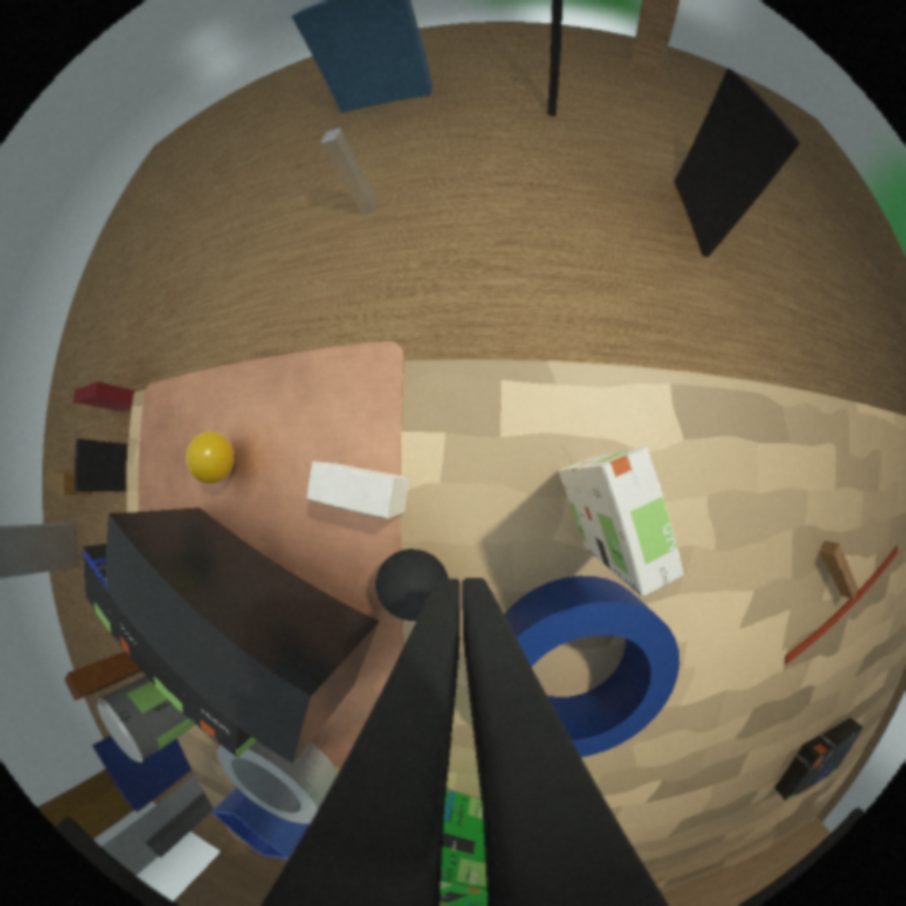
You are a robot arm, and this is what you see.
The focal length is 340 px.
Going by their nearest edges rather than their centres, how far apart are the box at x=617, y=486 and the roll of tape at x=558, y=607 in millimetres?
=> ~18 millimeters
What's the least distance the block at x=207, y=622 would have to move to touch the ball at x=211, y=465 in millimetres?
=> ~33 millimeters
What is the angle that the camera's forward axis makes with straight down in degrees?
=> ~9 degrees
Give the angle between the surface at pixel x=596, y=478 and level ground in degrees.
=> ~90 degrees
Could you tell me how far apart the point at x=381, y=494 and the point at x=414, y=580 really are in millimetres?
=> ~48 millimeters
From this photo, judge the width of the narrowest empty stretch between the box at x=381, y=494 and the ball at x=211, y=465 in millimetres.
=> ~86 millimeters
